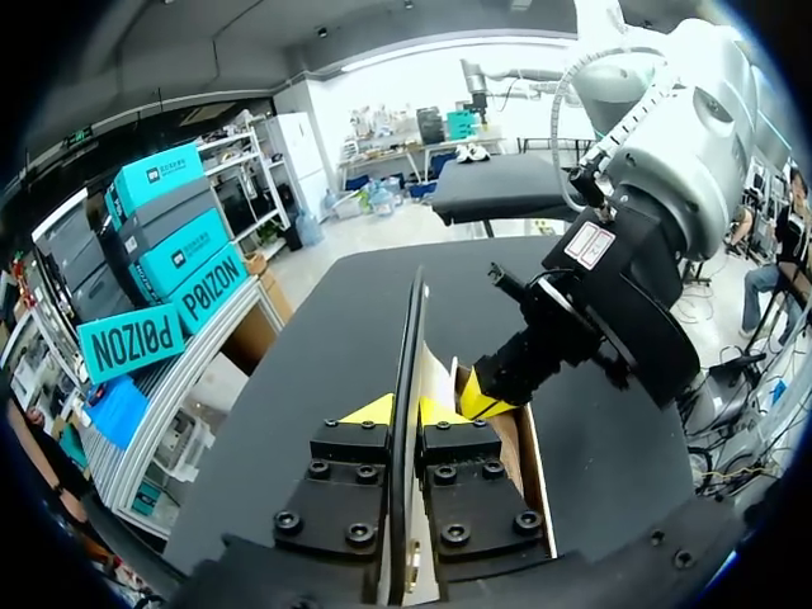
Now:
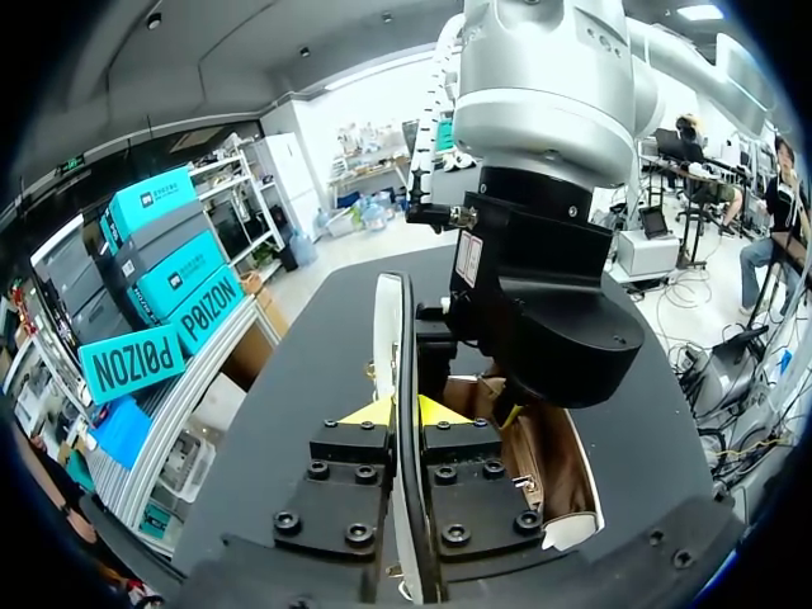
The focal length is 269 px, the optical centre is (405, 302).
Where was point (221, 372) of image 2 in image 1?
[220, 352]
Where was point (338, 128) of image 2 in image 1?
[351, 110]
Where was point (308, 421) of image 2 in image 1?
[310, 415]
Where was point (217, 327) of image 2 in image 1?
[219, 308]
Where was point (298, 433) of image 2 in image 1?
[300, 427]
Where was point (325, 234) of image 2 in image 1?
[332, 215]
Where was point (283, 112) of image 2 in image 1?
[297, 91]
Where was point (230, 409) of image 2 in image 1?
[228, 389]
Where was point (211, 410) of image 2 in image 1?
[207, 389]
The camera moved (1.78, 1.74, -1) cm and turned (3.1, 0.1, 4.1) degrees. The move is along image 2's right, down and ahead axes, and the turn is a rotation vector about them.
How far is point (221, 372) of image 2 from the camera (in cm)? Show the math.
Match in image 1: (220, 352)
Lens distortion: too large to triangulate
Estimated depth ≈ 99.0 cm
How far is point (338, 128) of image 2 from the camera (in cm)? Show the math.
Match in image 1: (351, 110)
Lens distortion: too large to triangulate
Estimated depth ≈ 429.2 cm
